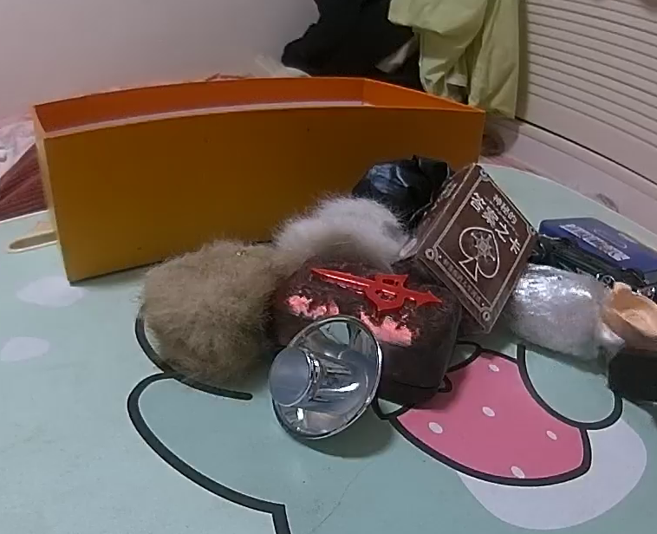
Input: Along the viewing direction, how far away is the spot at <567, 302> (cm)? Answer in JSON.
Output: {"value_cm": 18.9}
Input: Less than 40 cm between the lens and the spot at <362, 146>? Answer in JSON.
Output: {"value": true}
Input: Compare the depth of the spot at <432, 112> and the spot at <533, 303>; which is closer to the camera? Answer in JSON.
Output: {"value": "spot at <533, 303>"}
